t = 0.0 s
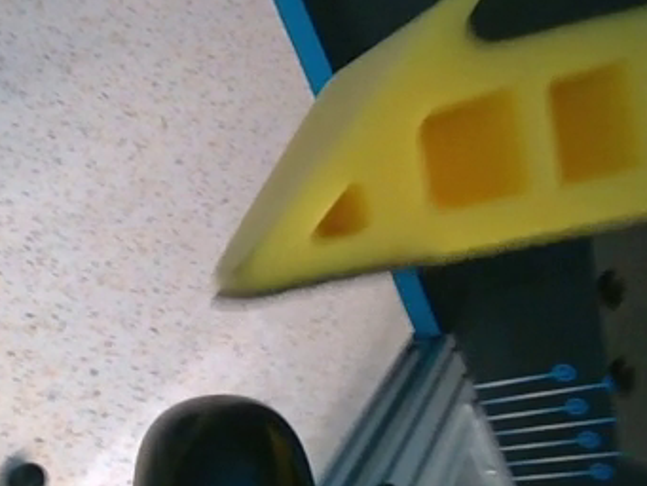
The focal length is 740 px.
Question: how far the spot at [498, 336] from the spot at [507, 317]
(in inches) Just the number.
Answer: 0.9

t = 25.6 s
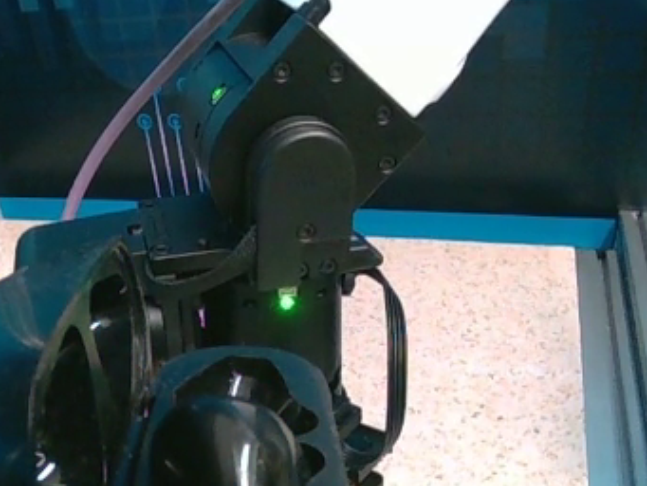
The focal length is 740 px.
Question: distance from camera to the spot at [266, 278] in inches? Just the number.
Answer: 9.7

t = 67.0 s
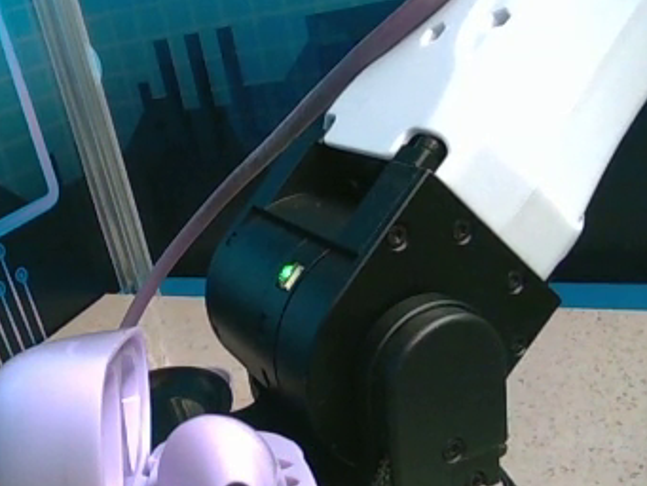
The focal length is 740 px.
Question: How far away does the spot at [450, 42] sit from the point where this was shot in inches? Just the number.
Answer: 7.5

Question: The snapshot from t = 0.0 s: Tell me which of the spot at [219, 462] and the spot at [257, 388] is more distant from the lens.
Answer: spot at [257, 388]

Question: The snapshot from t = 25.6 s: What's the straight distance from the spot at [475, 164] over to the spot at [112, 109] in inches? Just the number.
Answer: 15.2

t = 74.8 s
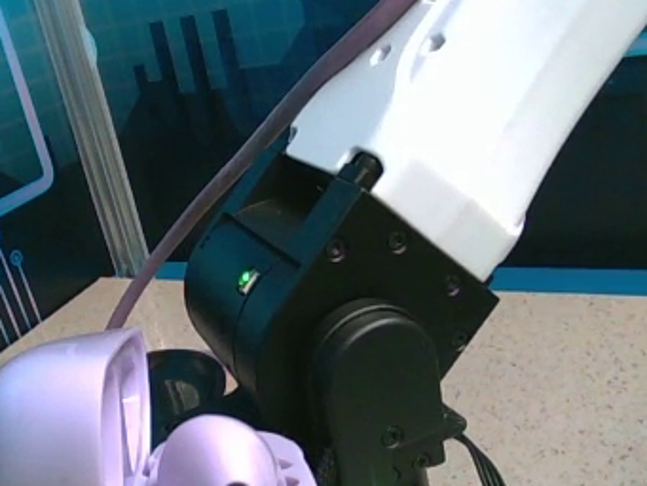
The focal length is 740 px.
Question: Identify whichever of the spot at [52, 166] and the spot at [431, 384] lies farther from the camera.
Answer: spot at [52, 166]

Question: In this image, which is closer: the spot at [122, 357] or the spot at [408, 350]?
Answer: spot at [122, 357]

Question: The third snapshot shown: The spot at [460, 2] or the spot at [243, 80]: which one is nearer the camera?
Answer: spot at [460, 2]

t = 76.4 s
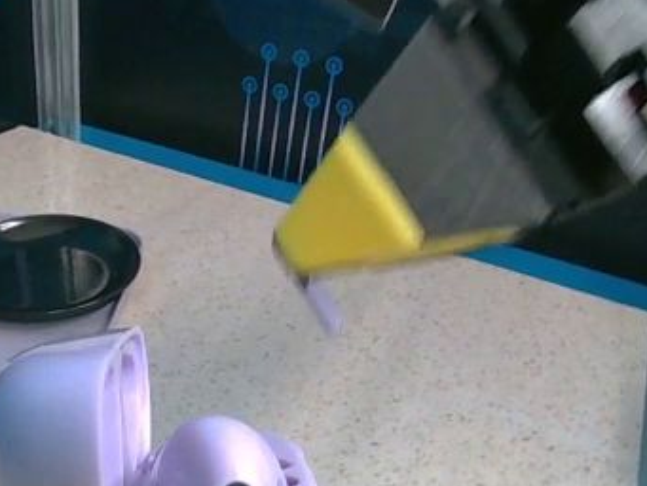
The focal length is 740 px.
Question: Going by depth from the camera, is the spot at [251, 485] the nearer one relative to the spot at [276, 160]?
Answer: Yes.

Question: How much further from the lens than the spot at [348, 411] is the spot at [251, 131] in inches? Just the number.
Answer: 13.5

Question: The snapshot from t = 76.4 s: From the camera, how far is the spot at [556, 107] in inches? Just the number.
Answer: 7.8

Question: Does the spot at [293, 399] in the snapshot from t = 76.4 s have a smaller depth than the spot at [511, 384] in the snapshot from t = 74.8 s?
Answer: Yes.

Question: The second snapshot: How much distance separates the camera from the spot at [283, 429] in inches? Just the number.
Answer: 2.7

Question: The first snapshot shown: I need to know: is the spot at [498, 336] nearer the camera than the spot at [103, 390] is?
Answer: No.

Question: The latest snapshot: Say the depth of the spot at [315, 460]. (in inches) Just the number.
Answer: 17.4

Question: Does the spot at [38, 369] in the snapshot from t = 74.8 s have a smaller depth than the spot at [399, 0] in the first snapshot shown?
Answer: Yes.

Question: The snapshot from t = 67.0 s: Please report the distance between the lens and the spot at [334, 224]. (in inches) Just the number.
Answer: 7.1

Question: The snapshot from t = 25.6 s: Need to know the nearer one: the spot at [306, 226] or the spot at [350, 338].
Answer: spot at [306, 226]

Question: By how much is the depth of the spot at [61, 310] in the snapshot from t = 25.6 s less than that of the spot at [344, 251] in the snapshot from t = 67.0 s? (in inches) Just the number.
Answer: 4.1

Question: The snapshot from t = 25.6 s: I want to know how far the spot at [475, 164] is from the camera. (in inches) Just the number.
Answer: 29.0

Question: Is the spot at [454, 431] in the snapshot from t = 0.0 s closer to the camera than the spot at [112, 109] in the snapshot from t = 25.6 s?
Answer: Yes.

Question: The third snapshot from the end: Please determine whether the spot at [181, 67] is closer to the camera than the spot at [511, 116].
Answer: No.

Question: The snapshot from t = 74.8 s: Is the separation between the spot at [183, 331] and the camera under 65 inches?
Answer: Yes.

